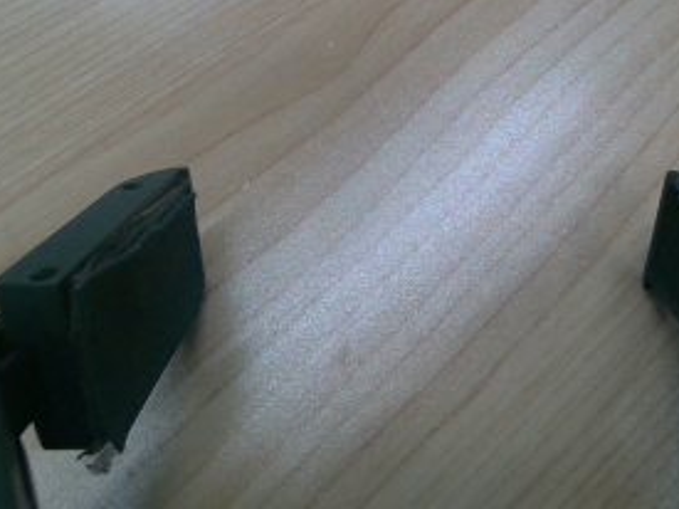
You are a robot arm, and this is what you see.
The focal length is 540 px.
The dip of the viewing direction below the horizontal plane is 71°.
